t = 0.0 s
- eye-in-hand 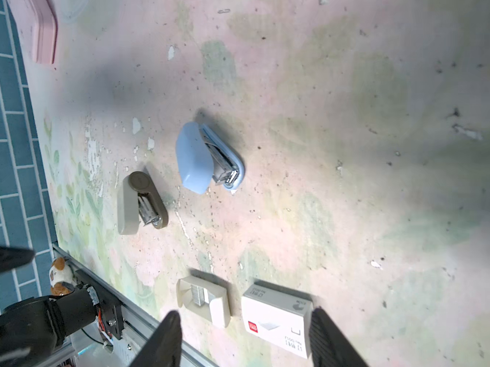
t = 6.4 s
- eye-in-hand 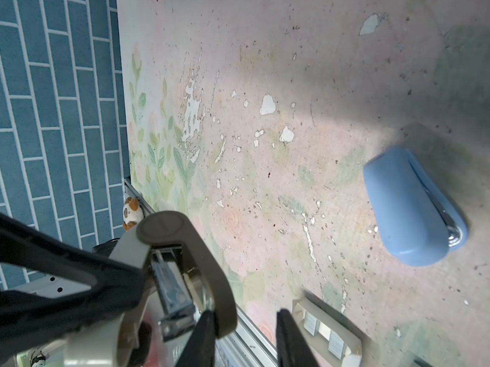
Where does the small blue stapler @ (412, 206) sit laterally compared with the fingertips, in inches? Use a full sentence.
The horizontal offset in the image from the tool tip to the small blue stapler @ (412, 206) is 3.4 inches to the right.
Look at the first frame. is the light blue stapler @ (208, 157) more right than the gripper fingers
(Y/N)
N
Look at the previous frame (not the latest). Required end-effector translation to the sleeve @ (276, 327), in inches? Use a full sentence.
In the tool frame, the sleeve @ (276, 327) is offset from the fingertips by 1.1 inches to the right, 3.3 inches down and 2.2 inches forward.
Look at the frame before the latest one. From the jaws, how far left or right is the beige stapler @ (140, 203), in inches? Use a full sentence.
The lateral move that lines the hand up with the beige stapler @ (140, 203) is 4.4 inches to the left.
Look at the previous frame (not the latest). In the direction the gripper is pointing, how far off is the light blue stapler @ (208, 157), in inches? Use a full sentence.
Looking down the gripper's axis, the fingertips are behind the light blue stapler @ (208, 157) by 4.2 inches.
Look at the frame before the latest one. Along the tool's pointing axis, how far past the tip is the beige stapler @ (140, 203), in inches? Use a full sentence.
The forward distance from the fingertips along the approach axis to the beige stapler @ (140, 203) is 6.9 inches.
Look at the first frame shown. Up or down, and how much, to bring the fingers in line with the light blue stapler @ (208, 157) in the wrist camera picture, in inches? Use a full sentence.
Viewed through the wrist-mounted camera, the light blue stapler @ (208, 157) is displaced vertically from the gripper's boresight by 0.9 inches up.
